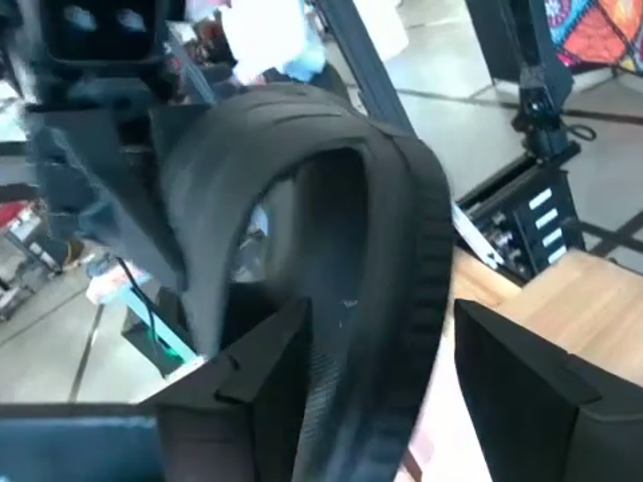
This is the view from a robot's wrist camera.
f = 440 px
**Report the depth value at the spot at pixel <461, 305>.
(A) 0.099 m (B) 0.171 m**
A

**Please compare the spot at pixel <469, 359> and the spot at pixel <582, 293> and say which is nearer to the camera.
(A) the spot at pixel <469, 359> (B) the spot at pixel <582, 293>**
A

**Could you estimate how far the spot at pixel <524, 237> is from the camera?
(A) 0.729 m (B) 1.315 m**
A

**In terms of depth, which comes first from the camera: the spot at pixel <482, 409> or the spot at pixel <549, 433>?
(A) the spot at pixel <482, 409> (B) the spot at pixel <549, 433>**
B

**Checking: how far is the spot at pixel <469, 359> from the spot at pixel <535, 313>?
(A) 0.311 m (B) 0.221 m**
A

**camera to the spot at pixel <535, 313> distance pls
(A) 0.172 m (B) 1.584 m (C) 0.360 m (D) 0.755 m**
C

